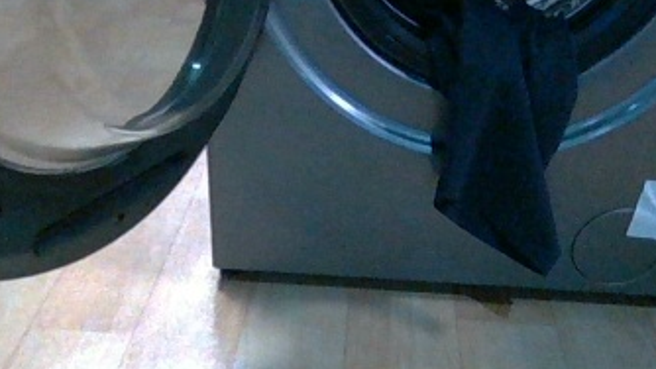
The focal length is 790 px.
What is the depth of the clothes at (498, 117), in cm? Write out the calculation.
Physical span ≈ 13.8 cm
Opposite edges: (444, 110), (566, 126)
Span in the image = √((566 − 444)² + (126 − 110)²) = 123 px
Distance from the camera = focal length × physical span / span in the image = 790 × 13.8 / 123 = 88.6 cm
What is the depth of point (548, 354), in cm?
96.6
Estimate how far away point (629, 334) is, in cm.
101.0
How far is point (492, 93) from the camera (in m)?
0.85
